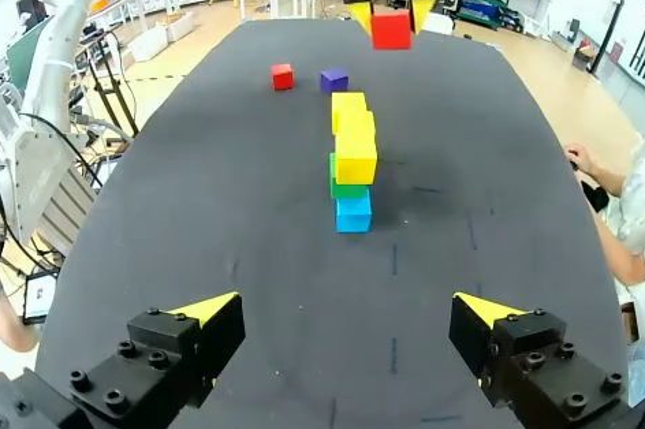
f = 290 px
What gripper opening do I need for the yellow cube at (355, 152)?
3.1 centimetres
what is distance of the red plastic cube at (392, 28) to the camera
19.9 centimetres
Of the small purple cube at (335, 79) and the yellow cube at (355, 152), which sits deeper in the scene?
the small purple cube
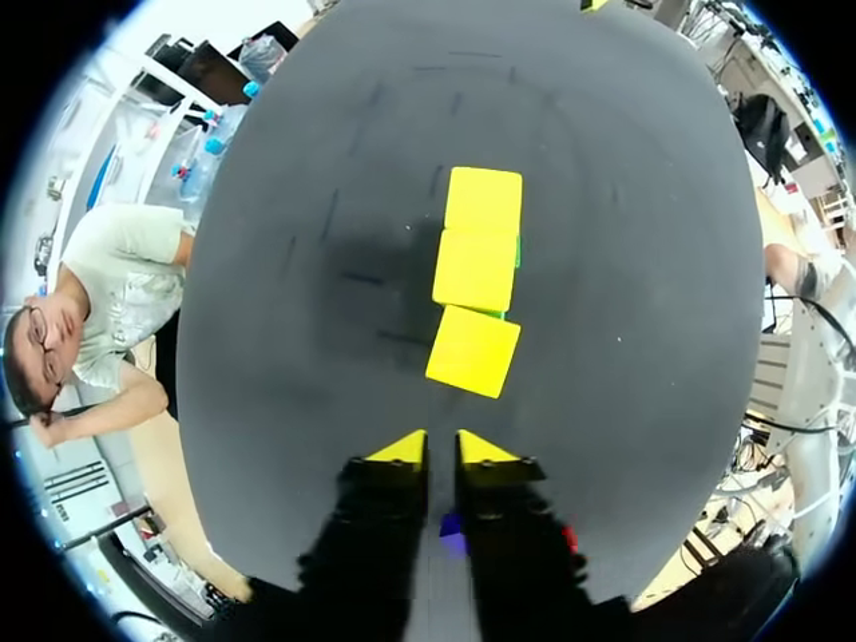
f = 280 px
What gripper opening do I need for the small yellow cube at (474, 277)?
3.1 centimetres
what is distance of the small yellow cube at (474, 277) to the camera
10.8 centimetres
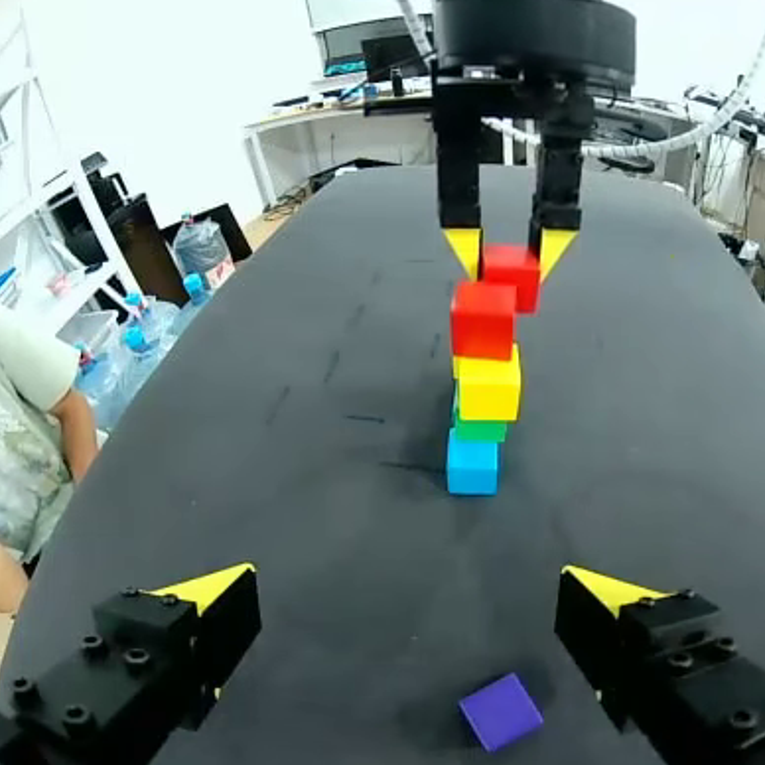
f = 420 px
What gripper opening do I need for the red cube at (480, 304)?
2.9 centimetres
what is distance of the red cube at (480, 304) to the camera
19.3 centimetres
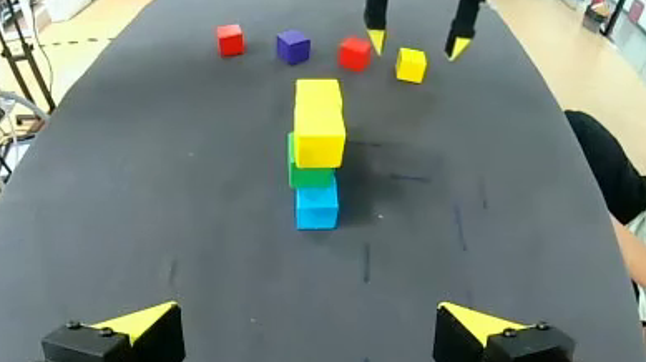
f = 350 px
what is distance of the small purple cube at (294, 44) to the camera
39.0 centimetres
